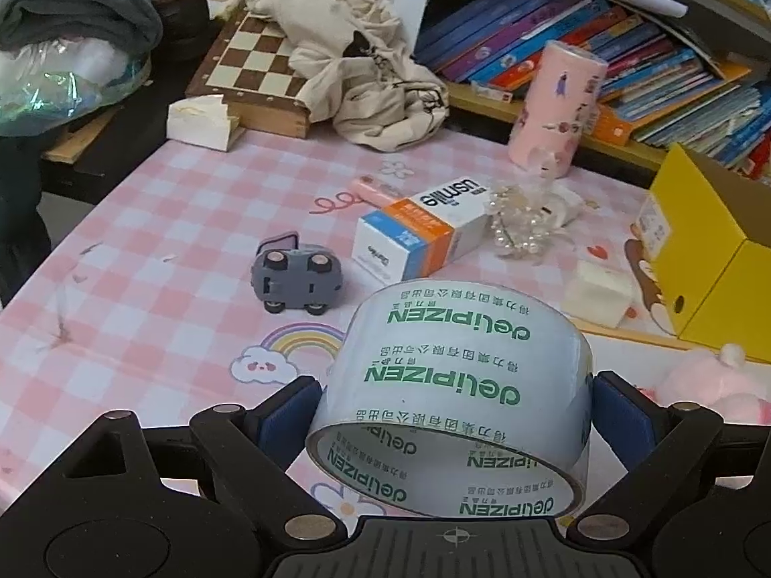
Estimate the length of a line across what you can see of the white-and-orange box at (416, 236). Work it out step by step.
Physical size ~ 12.0 cm
Endpoints: (354, 259), (487, 211)
Size in pixels = sqrt((487 - 354)**2 + (259 - 211)**2) = 141 px
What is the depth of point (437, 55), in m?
0.688
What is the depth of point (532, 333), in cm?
12.2
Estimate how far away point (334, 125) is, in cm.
55.9
